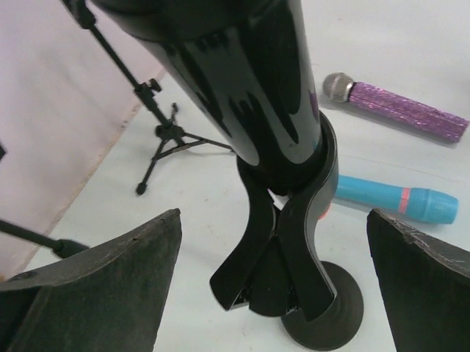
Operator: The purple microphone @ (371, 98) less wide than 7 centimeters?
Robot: yes
